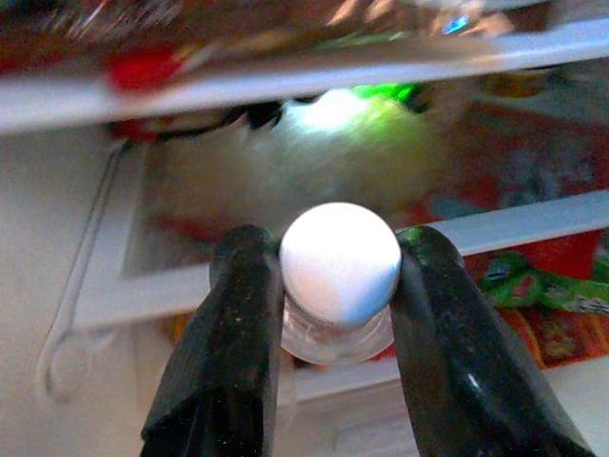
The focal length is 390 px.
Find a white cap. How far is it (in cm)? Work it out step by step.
Location: (339, 252)
Endpoints: (281, 243), (396, 282)
Size in pixels = √((396 − 281)² + (282 − 243)²) = 121 px
Actual size ≈ 2.8 cm
Depth = focal length × actual size ÷ size in pixels = 390 × 2.8 ÷ 121 = 9.0 cm
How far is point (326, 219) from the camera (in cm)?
9.1
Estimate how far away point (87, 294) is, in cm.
28.3
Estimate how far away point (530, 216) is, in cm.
32.2
